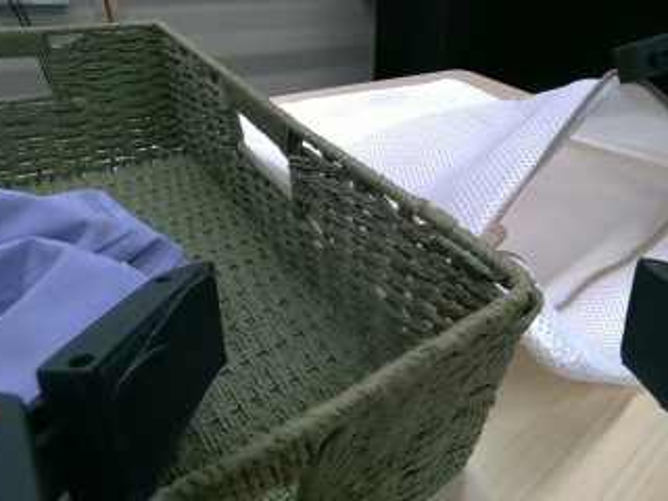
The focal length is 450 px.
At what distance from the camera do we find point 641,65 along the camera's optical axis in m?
0.273

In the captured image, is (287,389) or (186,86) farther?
(186,86)

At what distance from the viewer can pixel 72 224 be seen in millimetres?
205

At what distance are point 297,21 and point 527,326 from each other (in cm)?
167.7

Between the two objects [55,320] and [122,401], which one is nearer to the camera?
[122,401]

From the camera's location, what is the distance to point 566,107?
29.1cm

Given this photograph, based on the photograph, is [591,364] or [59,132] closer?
[591,364]

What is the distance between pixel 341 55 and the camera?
69.21 inches

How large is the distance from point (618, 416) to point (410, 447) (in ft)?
0.496

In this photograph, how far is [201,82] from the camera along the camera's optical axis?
0.333 meters

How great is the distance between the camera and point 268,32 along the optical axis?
1.557m

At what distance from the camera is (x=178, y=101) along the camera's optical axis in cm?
40.3

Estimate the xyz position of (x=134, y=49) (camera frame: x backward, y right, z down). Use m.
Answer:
(-0.381, -0.160, -0.163)

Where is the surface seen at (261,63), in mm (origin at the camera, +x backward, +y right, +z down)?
(-1606, -246, -650)

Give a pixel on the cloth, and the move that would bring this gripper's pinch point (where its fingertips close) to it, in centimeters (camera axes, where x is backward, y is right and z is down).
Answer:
(30, 272), offset (-5.8, -12.7, 0.0)

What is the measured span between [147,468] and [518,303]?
104 mm

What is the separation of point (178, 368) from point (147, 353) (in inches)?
0.40

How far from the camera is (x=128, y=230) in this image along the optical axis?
0.223 metres
